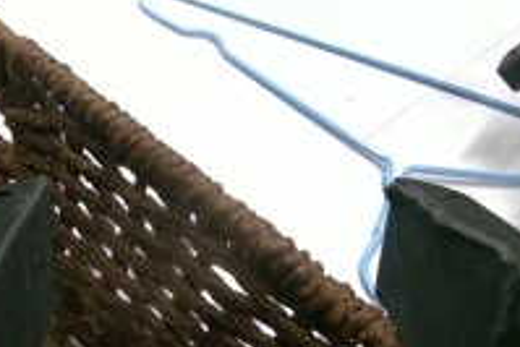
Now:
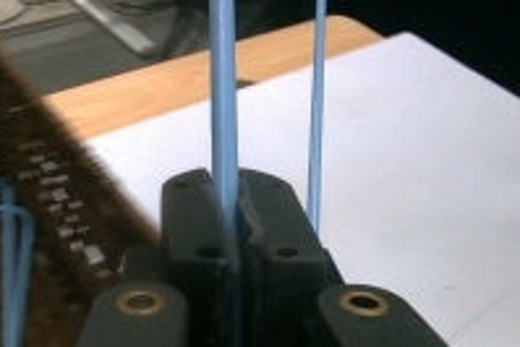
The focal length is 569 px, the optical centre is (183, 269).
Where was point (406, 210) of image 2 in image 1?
[302, 25]
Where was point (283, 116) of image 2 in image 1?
out of view
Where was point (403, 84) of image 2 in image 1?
out of view
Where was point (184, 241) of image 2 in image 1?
on the gripper
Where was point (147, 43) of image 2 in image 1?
out of view
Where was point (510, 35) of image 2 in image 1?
out of view
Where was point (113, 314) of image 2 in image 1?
on the gripper
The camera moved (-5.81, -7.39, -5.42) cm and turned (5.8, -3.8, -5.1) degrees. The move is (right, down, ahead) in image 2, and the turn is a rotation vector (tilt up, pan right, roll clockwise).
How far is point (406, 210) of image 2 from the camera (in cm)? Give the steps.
Same point in image 1: (302, 25)
Lens distortion: small
Corrected for the turn = (302, 25) rotated by (-5.8, 3.8, 5.1) degrees = (355, 100)
Parallax in y = 100 − 210 = -110 px
Pixels from centre = 100 − 269 = -169 px
Depth = (focal length × move down − pixels from centre × move ahead) / parallax = (569 × (-7.39) − (-169) × (-5.42)) / (-110) = (-4204.91 − 915.98) / (-110) = -5120.89 / (-110) = 46.6 cm
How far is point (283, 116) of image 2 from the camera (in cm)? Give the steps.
Same point in image 1: out of view, so can't triangulate
Depth by eye ≈ 53.1 cm
